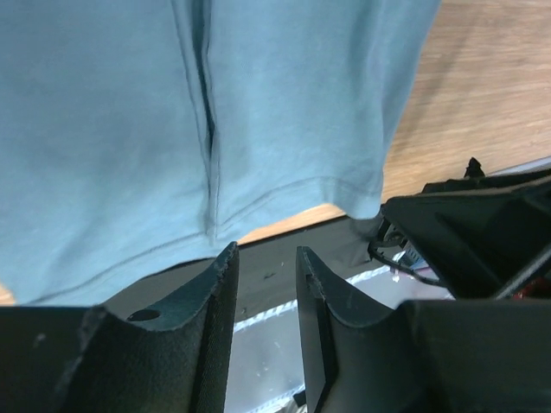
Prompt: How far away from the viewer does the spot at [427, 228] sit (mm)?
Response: 192

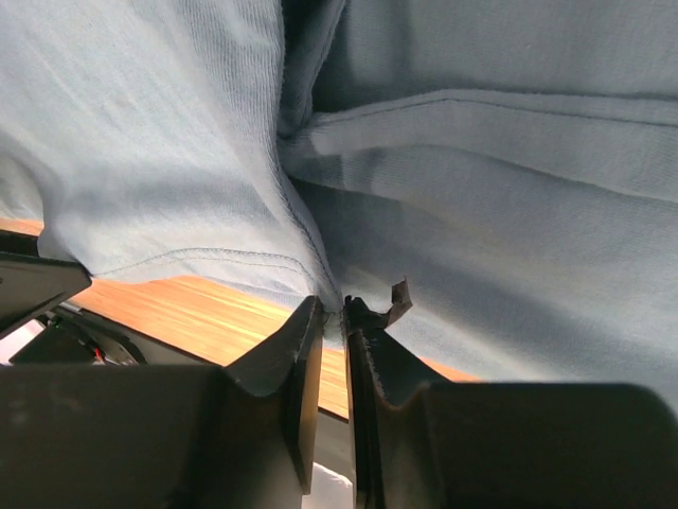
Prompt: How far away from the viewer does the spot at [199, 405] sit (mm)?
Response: 33

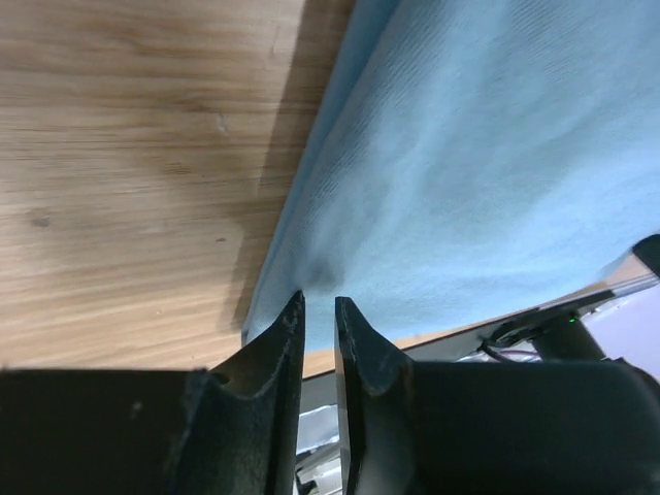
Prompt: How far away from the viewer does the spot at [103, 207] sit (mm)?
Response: 94

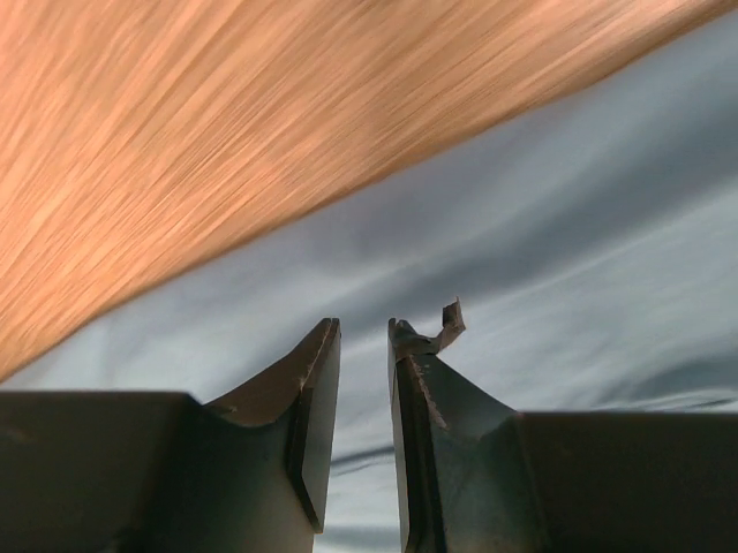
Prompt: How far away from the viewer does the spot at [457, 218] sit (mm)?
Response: 159

